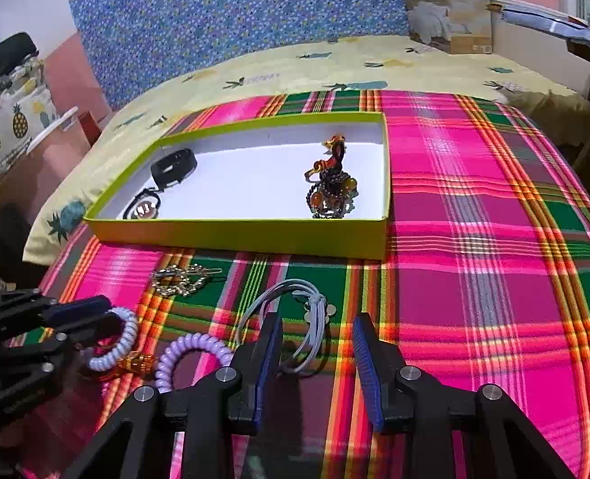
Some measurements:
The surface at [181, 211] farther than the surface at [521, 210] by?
2.9 inches

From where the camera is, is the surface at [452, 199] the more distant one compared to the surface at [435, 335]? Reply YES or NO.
YES

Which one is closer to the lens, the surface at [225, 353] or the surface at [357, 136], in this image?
The surface at [225, 353]

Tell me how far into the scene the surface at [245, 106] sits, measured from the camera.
16.0 inches

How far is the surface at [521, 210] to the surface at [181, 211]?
11.5 inches

